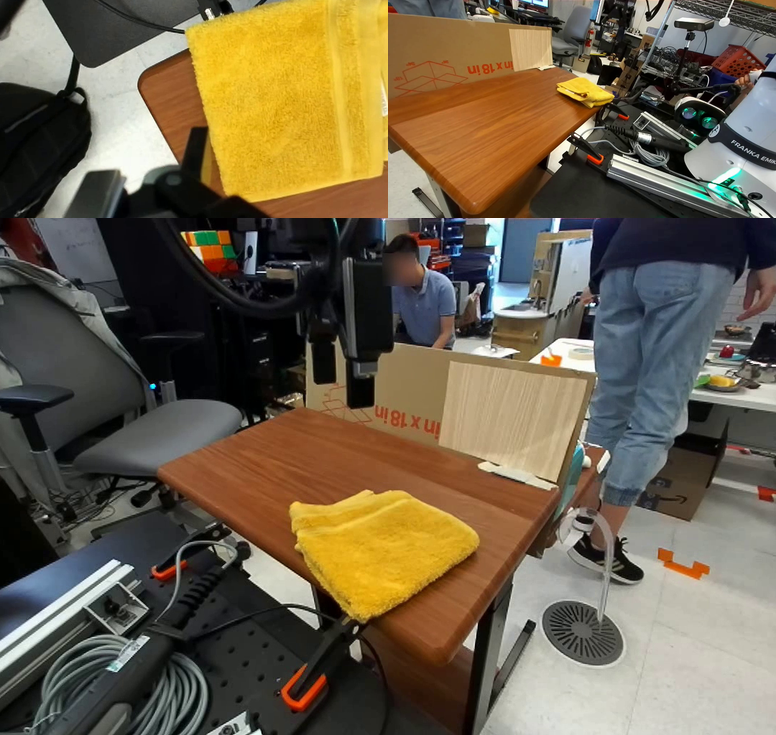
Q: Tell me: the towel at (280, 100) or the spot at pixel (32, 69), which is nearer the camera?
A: the towel at (280, 100)
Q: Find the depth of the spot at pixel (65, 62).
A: about 119.9 centimeters
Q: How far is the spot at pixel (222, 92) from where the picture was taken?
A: about 33.5 centimeters
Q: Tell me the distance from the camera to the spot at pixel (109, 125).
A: about 123.4 centimeters
